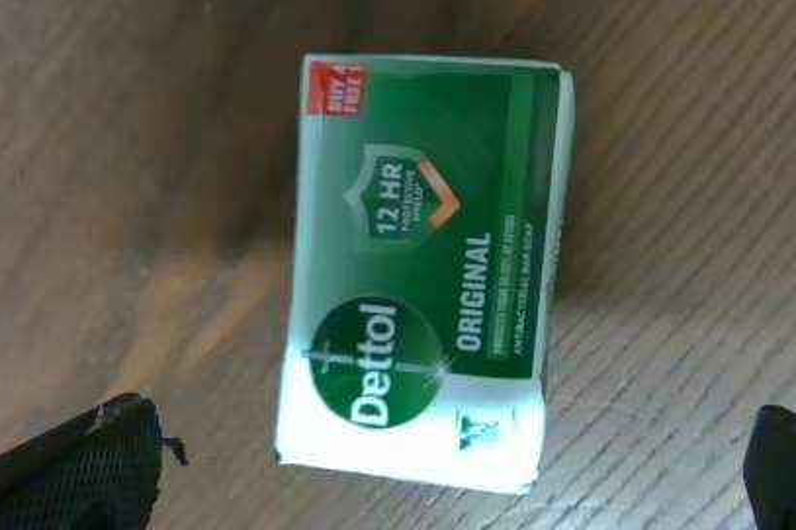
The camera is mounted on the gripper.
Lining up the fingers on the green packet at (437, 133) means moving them 0.2 cm left and 3.5 cm up.
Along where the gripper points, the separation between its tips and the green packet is 4.8 cm.
